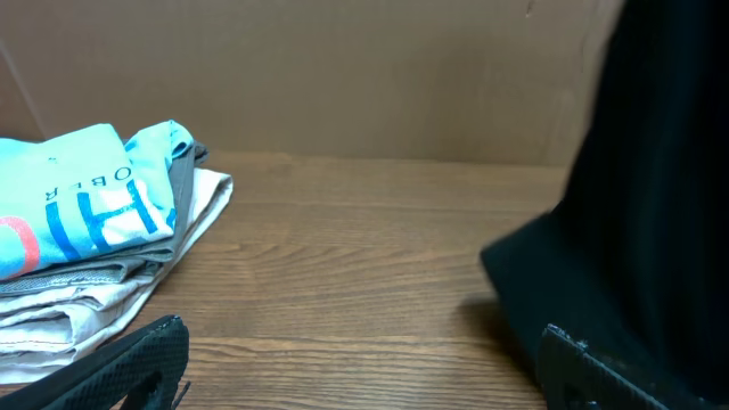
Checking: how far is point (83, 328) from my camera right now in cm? 25.0 cm.
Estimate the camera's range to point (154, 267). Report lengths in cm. 30.5 cm.
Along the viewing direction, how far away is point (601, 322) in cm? 24.0 cm.
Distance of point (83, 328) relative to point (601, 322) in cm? 34.8 cm.
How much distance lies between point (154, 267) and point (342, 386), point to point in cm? 18.2 cm.
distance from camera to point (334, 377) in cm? 26.7 cm.
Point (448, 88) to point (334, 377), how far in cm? 44.8 cm.
